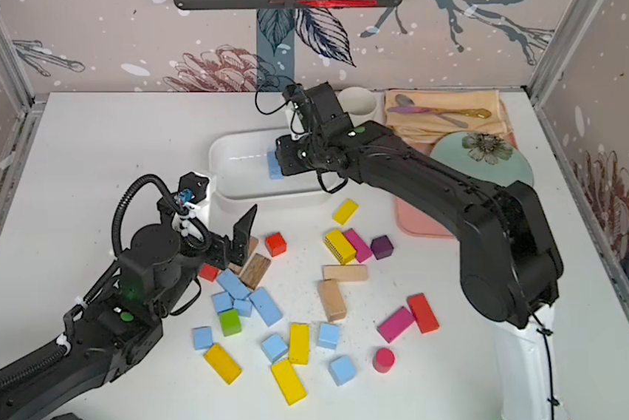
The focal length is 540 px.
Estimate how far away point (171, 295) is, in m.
0.661
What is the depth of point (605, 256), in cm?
102.0
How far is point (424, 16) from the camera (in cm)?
112.2
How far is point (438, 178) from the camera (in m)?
0.620
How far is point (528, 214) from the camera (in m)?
0.566
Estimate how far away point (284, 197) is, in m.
0.984
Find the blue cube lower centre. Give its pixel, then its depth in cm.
(273, 345), 85.5 cm
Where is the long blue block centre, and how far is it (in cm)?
(266, 307), 90.5 cm
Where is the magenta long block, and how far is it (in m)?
(393, 324), 0.887 m
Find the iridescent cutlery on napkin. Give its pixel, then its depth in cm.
(406, 103), 119.3 cm
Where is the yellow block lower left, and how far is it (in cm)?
(221, 361), 84.6 cm
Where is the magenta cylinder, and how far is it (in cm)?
(384, 358), 83.5 cm
